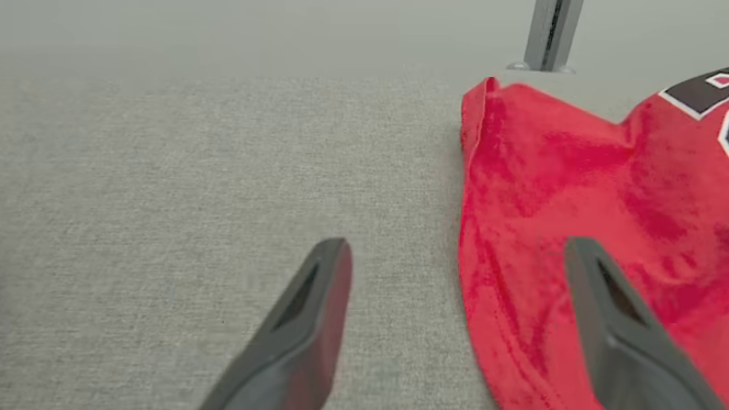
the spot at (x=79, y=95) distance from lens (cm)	35.9
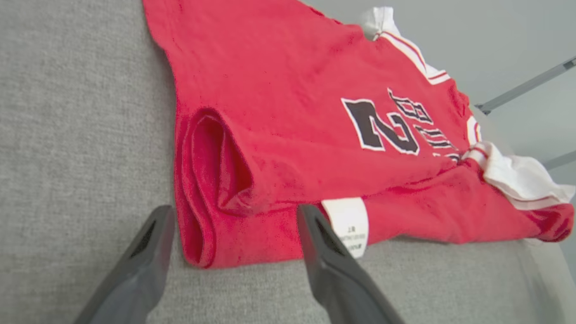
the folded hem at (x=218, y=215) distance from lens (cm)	12.0
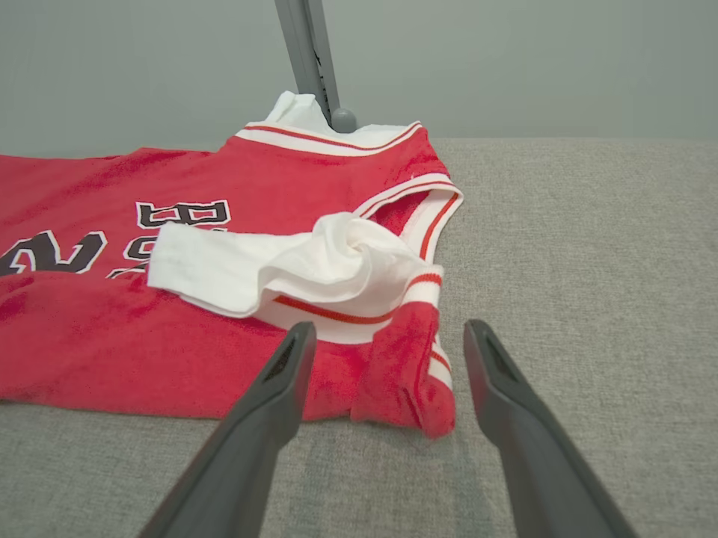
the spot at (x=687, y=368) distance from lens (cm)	14.4
